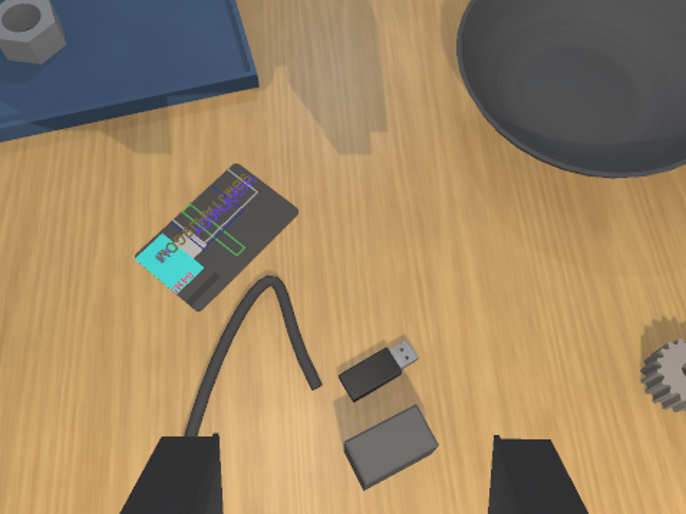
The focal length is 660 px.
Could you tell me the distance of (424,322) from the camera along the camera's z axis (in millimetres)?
373

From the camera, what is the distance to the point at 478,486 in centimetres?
33.5

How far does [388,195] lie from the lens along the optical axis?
0.41 meters

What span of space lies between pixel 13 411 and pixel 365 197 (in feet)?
0.74

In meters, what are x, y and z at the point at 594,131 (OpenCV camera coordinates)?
(0.163, -0.081, 0.423)

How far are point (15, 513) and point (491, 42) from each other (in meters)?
0.39

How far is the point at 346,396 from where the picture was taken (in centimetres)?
35.5

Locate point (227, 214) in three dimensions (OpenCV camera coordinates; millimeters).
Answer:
(-69, -25, 400)

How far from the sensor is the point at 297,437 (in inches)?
13.62

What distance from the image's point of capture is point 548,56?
0.45 metres

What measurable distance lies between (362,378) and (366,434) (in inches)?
1.63

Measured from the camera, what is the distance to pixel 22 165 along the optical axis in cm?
41.5

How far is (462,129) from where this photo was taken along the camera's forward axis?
1.405 feet
